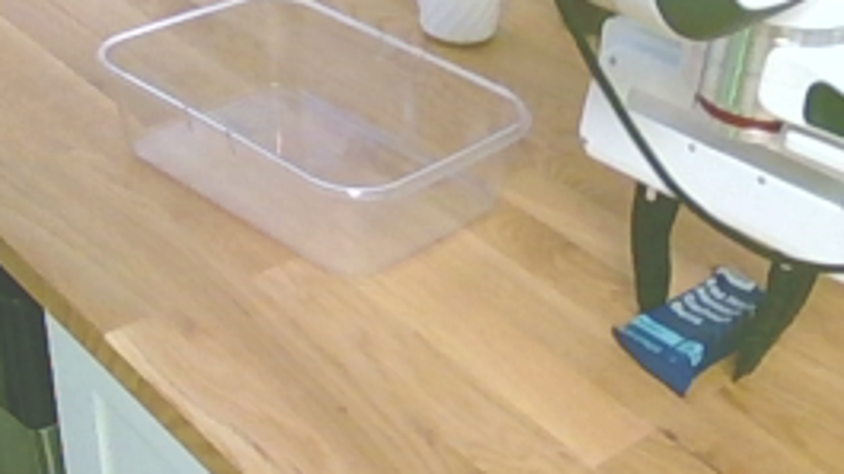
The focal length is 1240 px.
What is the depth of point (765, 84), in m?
0.593
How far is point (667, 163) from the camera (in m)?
0.684
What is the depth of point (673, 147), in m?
0.677
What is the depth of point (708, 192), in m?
0.671
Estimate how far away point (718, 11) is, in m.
0.508
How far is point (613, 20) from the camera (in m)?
0.692
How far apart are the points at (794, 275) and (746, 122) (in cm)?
9.0
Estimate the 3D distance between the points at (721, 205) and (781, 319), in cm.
7.2
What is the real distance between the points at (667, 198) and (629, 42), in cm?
9.1
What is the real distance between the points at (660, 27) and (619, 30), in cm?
17.4
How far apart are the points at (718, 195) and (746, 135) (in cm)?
3.9
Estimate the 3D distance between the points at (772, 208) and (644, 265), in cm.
10.8
